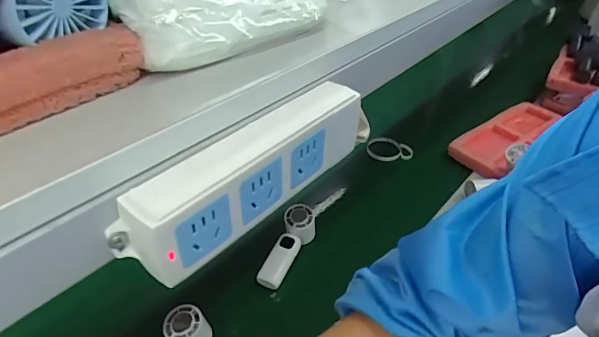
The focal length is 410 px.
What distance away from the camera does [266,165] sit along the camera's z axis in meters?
0.228

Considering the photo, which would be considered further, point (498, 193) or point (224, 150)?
point (498, 193)

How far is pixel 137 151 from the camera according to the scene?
0.654 feet

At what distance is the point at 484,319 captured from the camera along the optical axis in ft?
1.025

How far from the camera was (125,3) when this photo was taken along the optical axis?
0.734ft

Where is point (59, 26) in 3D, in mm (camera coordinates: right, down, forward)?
(-128, -76, 217)

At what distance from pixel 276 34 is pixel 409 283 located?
0.229 metres

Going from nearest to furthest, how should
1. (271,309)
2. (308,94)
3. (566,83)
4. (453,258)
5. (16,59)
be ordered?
1. (16,59)
2. (308,94)
3. (453,258)
4. (271,309)
5. (566,83)

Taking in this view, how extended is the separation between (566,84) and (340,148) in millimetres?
1069

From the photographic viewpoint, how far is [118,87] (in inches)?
9.12

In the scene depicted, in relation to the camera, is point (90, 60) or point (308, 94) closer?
point (90, 60)

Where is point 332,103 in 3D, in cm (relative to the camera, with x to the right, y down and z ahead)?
(2.1, -4.2, 26.6)

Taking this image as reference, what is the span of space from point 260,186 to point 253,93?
0.058 m

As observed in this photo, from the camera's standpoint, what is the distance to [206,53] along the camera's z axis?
25.1cm

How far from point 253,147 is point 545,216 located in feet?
0.694

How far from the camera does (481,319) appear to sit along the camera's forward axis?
313mm

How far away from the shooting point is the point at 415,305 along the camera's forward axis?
336mm

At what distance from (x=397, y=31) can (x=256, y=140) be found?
7.60 inches

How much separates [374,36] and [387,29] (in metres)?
0.020

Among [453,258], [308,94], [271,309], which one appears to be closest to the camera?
[308,94]

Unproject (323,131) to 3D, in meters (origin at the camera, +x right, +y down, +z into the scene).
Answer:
(0.016, -0.024, 0.262)

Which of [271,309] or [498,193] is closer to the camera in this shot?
[498,193]

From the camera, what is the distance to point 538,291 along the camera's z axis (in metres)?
0.312
